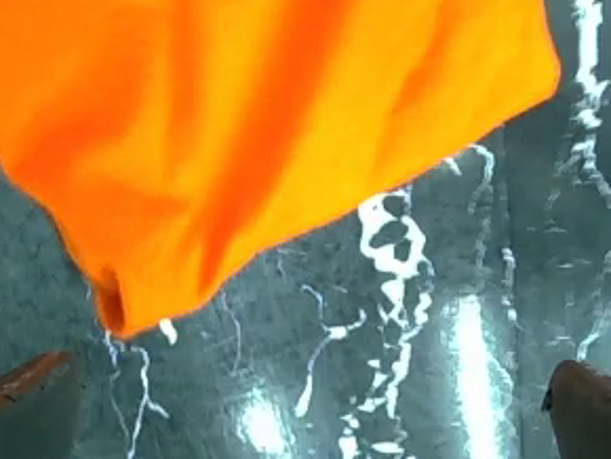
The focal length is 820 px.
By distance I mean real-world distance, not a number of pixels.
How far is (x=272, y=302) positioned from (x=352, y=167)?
0.064 m

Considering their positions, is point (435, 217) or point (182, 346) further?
point (435, 217)

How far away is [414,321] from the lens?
0.334 m

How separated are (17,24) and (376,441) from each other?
0.226 meters

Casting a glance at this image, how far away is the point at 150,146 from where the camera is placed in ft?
0.784

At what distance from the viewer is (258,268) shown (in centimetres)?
29.3

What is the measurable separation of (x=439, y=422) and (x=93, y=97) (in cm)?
21.8

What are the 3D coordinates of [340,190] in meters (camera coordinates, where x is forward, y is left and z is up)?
(0.269, -0.011, 0.013)

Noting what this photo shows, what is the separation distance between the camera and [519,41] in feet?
0.906

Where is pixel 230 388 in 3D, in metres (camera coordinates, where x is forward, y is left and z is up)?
(0.309, 0.028, -0.060)

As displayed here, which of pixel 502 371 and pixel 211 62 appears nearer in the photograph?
pixel 211 62

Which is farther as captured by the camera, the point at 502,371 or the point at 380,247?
the point at 502,371

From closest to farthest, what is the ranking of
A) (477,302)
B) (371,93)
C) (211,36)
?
(211,36) → (371,93) → (477,302)

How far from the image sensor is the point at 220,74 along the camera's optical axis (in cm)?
23.9

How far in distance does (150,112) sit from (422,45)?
3.41 inches

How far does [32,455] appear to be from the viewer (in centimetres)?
12.4

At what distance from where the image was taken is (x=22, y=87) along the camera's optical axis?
0.223 m

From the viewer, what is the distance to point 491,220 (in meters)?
0.329

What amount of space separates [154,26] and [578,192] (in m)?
0.197

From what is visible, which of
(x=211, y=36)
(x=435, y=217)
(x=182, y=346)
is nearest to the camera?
(x=211, y=36)

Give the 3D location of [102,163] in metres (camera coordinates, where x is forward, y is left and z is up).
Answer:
(0.235, 0.057, 0.019)

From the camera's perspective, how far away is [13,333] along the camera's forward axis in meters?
0.265

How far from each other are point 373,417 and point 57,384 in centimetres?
22.8
